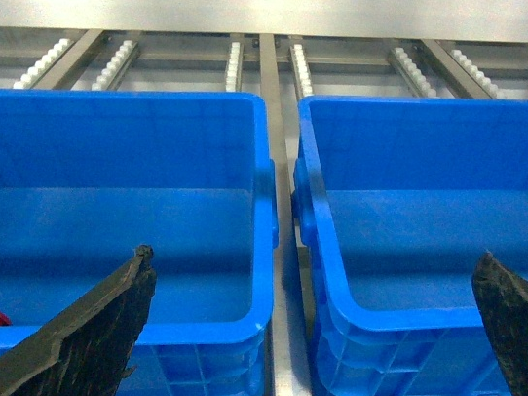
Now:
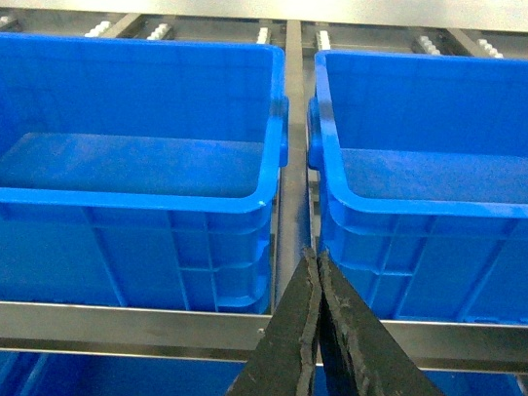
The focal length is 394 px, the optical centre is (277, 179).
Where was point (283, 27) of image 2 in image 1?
[256, 41]
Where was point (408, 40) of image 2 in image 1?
[383, 51]
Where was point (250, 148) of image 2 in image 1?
[232, 196]
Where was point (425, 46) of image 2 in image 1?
[401, 59]
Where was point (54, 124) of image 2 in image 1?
[13, 179]
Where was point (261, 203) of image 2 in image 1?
[258, 327]
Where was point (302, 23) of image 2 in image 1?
[275, 37]
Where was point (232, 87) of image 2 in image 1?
[209, 137]
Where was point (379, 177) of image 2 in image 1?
[367, 222]
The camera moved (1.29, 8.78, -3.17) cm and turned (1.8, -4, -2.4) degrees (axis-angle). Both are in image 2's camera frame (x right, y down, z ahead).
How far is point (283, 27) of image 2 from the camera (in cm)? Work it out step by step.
In image 1: (256, 41)
Lens distortion: small
Corrected for the turn = (256, 41) rotated by (-1.8, 4, 2.4) degrees = (289, 55)
Shift in y = 55 − 27 = 28 px
Pixels from centre = 55 − 179 = -124 px
Depth = (focal length × move down − pixels from centre × move ahead) ÷ shift = (394 × 8.78 − (-124) × (-3.17)) ÷ 28 = (3459.32 − 393.08) ÷ 28 = 3066.24 ÷ 28 = 109.5 cm
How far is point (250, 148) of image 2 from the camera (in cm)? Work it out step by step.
In image 1: (232, 196)
Lens distortion: small
Corrected for the turn = (232, 196) rotated by (-1.8, 4, 2.4) degrees = (259, 207)
Shift in y = 207 − 148 = 59 px
Pixels from centre = 207 − 179 = 28 px
Depth = (focal length × move down − pixels from centre × move ahead) ÷ shift = (394 × 8.78 − 28 × (-3.17)) ÷ 59 = (3459.32 − (-88.76)) ÷ 59 = 3548.08 ÷ 59 = 60.1 cm
